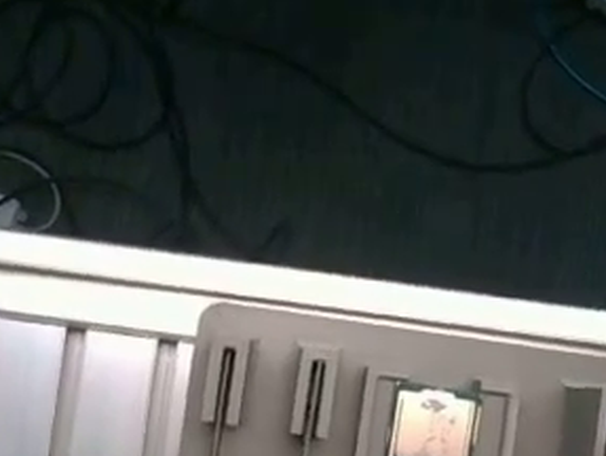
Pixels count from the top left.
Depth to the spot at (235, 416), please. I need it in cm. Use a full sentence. The range from the camera to the spot at (235, 416) is 33 cm.
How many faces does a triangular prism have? Five
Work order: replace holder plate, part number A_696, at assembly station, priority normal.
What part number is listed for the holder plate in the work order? A_696
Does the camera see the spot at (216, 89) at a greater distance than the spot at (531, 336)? Yes
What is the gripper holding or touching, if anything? Nothing visible; no gripper is in view
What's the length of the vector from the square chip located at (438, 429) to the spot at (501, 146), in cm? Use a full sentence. Going straight from the square chip located at (438, 429) to the spot at (501, 146) covers 92 cm.
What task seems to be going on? Unclear; possibly handling parts in a holder
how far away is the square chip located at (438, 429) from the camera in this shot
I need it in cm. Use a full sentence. As far as I can tell, the square chip located at (438, 429) is 34 cm from the camera.
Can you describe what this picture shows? It shows a grey plate with raised slots and a recessed holder beside a bright pale rail, with loose cables lying on a dark surface beyond it.
